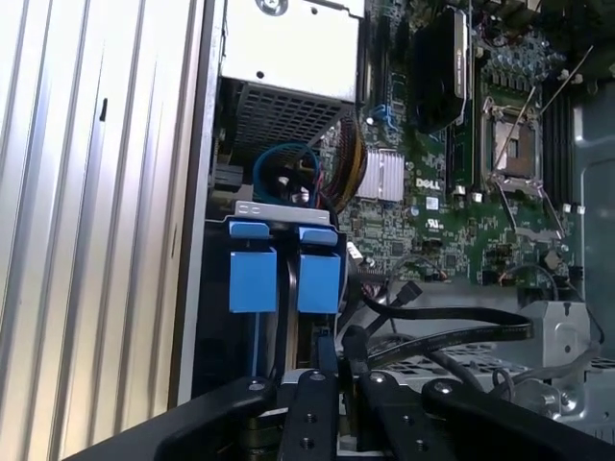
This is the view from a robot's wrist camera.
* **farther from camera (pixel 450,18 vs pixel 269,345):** Pixel 450,18.
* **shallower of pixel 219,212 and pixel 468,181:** Pixel 219,212.
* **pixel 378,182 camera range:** 331 mm.
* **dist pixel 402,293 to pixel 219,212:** 181 mm.
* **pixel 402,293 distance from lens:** 311 mm.
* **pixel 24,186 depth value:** 274 mm.
